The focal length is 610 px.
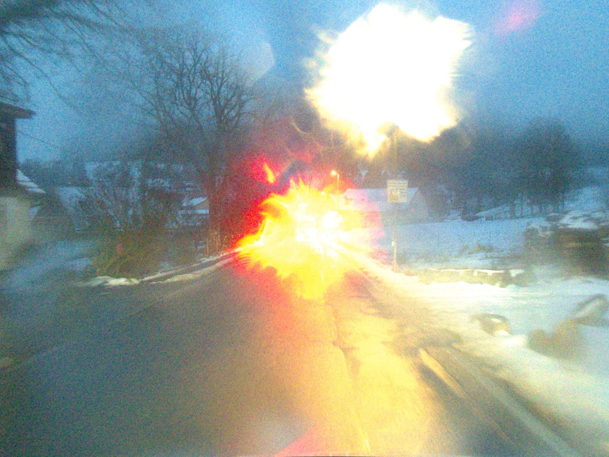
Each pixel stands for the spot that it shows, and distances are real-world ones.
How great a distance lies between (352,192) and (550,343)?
215 feet

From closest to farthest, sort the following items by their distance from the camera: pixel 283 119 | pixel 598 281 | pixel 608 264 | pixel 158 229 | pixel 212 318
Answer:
pixel 212 318 < pixel 598 281 < pixel 608 264 < pixel 158 229 < pixel 283 119

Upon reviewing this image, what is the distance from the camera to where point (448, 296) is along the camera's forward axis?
13.0 m

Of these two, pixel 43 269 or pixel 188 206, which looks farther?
pixel 188 206

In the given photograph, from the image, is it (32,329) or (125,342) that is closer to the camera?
(125,342)

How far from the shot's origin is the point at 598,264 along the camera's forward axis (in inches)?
692

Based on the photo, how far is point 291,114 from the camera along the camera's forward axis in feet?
166

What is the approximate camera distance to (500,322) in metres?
8.27

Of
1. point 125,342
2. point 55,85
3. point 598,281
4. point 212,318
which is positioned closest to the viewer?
point 125,342

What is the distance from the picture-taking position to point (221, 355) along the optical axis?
7.31 m

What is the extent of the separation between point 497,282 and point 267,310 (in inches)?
233

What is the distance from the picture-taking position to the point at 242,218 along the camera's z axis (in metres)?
59.5

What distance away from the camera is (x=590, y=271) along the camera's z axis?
19294 millimetres

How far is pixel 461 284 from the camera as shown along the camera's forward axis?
580 inches

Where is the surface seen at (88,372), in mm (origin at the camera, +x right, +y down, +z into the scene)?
(-2354, 1494, 6815)

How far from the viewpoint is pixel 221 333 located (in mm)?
8991

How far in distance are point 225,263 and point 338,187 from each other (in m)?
44.5

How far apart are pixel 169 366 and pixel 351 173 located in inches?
2594

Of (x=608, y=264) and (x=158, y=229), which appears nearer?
(x=608, y=264)

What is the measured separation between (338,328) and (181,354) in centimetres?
264

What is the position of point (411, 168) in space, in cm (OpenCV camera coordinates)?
(360, -192, 2060)

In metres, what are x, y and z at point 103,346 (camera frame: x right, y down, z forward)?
(-2.63, 1.47, 8.18)

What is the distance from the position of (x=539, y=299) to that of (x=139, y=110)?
3273 cm
